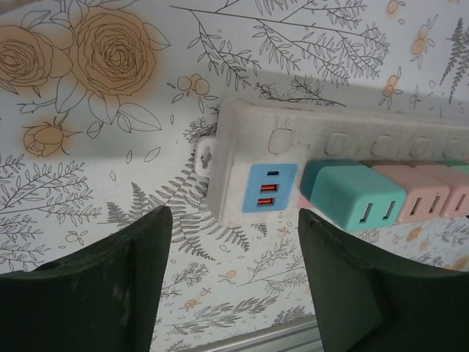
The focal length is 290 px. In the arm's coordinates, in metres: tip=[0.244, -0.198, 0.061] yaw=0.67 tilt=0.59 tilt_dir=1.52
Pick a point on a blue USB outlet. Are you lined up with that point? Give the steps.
Blue USB outlet: at (271, 181)
Going straight down, the gripper lands at: (214, 188)
Offset right in the image ~ 0.035 m
Offset up in the image ~ 0.001 m
Image right, in the arm's axes = (cos(yaw), sin(yaw)) = (cos(0.67), sin(0.67)) = (0.784, 0.621)
Image up, in the arm's axes = (-sin(yaw), cos(yaw)) = (-0.621, 0.784)
Move = offset right * image right + offset up * image up = 0.035 * (0.784, 0.621) + 0.001 * (-0.621, 0.784) = (0.027, 0.023) m
Goal = tip + move = (0.244, -0.198) + (0.027, 0.023) = (0.271, -0.175) m
Distance to move = sqrt(0.027**2 + 0.023**2) = 0.035 m
Lined up (within 0.02 m)? 0.035 >= 0.02, so no
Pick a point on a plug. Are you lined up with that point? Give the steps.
Plug: at (352, 194)
Going straight down, the gripper lands at: (214, 188)
Offset right in the image ~ 0.059 m
Offset up in the image ~ 0.008 m (measured in the arm's xy plane; from this camera angle, the point appears below the landing spot)
Image right, in the arm's axes = (cos(yaw), sin(yaw)) = (cos(0.67), sin(0.67)) = (0.784, 0.621)
Image up, in the arm's axes = (-sin(yaw), cos(yaw)) = (-0.621, 0.784)
Move = offset right * image right + offset up * image up = 0.059 * (0.784, 0.621) + 0.008 * (-0.621, 0.784) = (0.041, 0.043) m
Goal = tip + move = (0.244, -0.198) + (0.041, 0.043) = (0.285, -0.155) m
Distance to move = sqrt(0.041**2 + 0.043**2) = 0.059 m
Lined up (within 0.02 m)? 0.059 >= 0.02, so no
